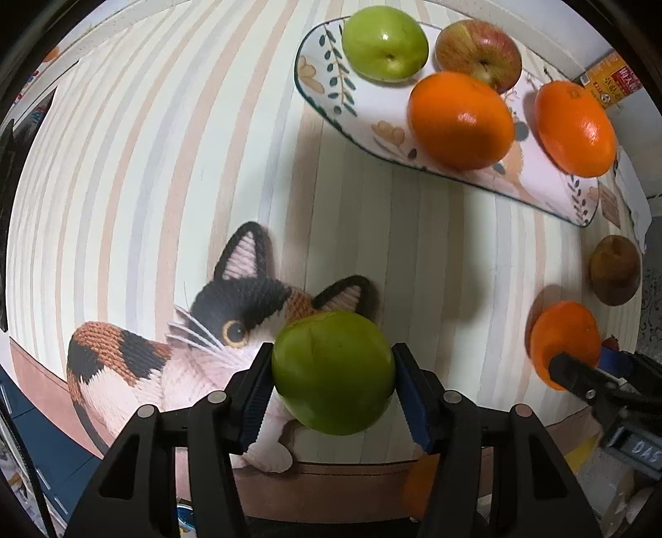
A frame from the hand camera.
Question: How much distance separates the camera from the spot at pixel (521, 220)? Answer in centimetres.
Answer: 14.7

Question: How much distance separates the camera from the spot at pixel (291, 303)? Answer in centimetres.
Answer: 13.8

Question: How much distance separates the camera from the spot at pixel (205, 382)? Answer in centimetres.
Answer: 13.4

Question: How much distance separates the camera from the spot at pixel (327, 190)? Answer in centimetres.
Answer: 13.8

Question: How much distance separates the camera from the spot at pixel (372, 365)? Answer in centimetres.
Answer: 8.9

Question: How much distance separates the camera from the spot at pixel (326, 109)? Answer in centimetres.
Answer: 11.1

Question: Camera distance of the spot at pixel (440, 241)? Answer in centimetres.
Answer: 14.2

